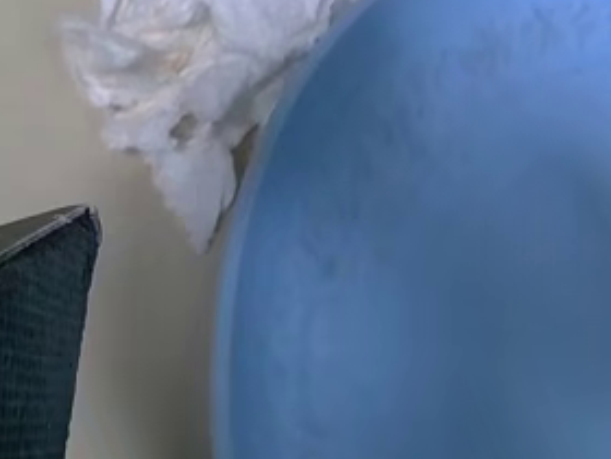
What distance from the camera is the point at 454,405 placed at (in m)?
0.145

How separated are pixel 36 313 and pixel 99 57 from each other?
8.4cm

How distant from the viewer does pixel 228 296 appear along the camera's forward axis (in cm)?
12.5

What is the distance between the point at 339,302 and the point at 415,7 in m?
0.055

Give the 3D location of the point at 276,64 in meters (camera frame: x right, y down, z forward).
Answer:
(-0.005, -0.029, 0.150)

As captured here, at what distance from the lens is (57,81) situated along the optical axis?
0.535 feet

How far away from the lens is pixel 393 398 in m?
0.142

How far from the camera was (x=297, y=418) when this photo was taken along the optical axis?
0.134 m

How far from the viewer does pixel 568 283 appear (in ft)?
0.523

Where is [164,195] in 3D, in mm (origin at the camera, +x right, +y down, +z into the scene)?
(-25, -6, 155)

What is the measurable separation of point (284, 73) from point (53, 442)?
84 millimetres

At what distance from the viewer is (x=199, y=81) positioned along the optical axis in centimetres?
14.8

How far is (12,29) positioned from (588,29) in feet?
0.377

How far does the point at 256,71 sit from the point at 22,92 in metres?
0.046

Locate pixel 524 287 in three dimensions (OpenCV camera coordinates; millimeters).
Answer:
(40, 10, 157)

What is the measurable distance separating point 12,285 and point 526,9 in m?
0.123

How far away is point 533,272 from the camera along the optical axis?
159mm

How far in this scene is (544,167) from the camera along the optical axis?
0.547 ft
